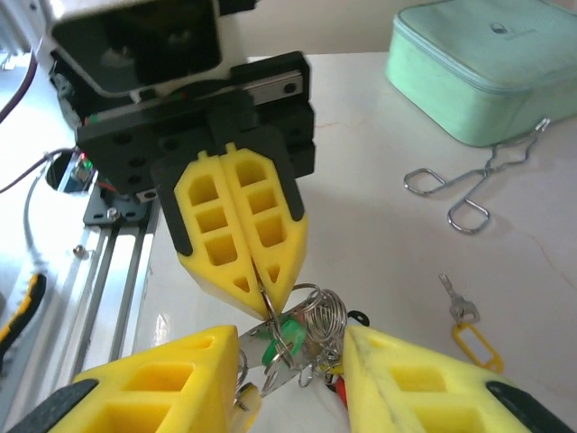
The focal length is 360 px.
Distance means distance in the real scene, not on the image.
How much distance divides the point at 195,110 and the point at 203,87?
0.017 meters

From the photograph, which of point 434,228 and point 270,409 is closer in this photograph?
point 270,409

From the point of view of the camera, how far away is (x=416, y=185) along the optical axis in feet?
1.398

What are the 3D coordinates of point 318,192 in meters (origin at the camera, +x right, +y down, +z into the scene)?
(0.038, -0.028, 0.419)

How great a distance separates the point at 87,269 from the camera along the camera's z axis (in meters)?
0.355

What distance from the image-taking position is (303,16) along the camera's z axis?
600 mm

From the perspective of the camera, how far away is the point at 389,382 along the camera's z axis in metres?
0.064

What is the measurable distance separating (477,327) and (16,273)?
0.448 m

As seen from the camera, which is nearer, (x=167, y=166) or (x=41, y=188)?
(x=167, y=166)

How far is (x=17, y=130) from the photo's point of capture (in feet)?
1.609

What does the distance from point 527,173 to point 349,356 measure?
0.467 m

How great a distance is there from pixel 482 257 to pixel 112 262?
382 millimetres

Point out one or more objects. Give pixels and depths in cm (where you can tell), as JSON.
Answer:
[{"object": "green tag", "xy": [290, 336], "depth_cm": 13.0}, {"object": "keyring", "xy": [311, 320]}, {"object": "yellow tag", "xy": [467, 327], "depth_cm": 31.7}]

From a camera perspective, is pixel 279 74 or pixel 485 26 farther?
pixel 485 26

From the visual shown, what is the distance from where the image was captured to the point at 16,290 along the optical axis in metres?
0.342

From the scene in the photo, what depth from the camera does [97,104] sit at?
32.4cm

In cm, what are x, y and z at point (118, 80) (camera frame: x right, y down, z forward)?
(-5.5, -4.4, 11.4)

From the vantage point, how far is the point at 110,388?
0.202ft
